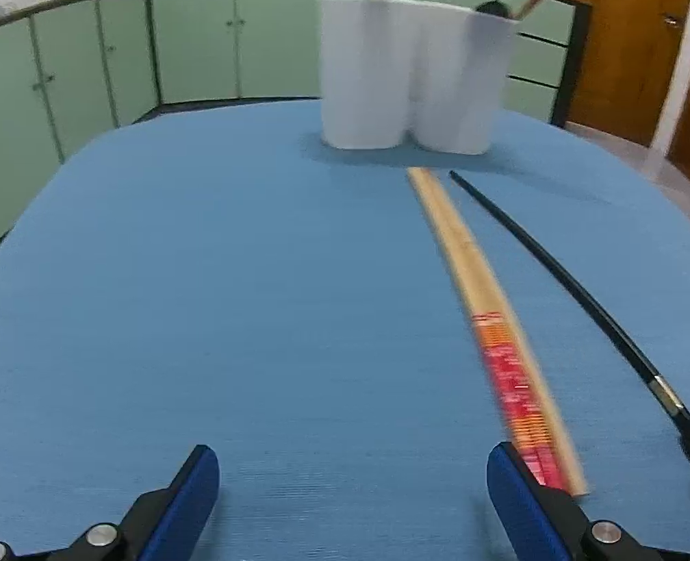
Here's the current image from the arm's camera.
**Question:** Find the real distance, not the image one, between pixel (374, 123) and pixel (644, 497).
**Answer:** 11.7 inches

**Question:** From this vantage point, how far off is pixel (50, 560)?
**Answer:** It's about 2.2 inches away.

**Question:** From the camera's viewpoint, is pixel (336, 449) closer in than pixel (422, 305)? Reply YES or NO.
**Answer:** YES

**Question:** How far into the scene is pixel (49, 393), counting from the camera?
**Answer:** Roughly 5.7 inches from the viewpoint.

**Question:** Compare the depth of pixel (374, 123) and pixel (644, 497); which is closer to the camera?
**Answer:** Pixel (644, 497).

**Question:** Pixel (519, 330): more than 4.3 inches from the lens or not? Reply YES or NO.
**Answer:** YES

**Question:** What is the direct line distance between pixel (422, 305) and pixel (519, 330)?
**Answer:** It comes to 1.8 inches.

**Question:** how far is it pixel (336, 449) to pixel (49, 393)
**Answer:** I'd say 5.0 inches.

